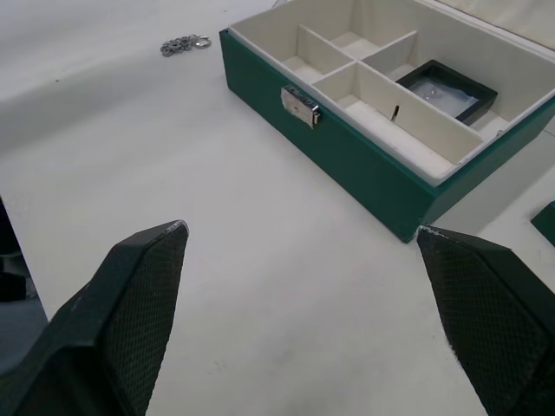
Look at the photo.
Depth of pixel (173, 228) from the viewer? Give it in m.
About 0.094 metres
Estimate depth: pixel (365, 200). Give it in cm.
About 24.0 centimetres
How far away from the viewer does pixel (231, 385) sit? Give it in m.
About 0.180 metres
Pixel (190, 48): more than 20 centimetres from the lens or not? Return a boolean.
True
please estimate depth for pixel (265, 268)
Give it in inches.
About 8.6 inches
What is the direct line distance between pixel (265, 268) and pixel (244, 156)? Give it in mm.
About 101 millimetres
